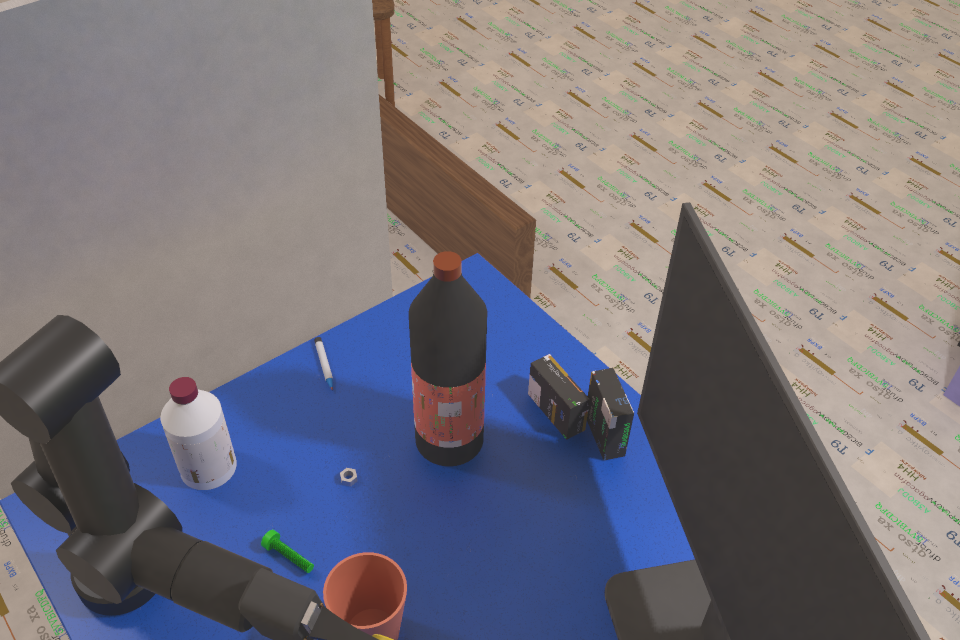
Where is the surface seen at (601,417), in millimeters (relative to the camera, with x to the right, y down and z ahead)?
(151, 121, 1197)

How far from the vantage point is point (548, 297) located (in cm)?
257.9

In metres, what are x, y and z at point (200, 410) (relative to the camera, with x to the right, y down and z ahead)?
(-0.321, 0.104, 1.105)

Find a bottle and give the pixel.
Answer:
(448,365)

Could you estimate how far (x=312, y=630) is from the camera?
2.658 feet

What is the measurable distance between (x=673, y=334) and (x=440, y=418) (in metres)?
0.308

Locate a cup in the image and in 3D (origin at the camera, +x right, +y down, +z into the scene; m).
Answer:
(367, 593), at (-0.123, 0.299, 1.054)

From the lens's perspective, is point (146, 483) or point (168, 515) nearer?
point (168, 515)

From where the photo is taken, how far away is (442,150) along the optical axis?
2500 mm

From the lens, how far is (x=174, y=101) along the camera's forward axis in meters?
1.314

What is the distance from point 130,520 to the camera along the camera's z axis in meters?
0.851

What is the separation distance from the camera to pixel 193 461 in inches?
44.80

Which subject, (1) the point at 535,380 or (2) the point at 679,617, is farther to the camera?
(1) the point at 535,380

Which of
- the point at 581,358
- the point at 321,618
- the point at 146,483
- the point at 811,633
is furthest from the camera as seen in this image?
the point at 581,358

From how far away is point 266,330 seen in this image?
1.700 m

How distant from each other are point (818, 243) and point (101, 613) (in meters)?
2.246

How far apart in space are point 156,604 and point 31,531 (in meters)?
0.192

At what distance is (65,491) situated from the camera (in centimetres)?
82.7

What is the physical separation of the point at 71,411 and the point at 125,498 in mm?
101
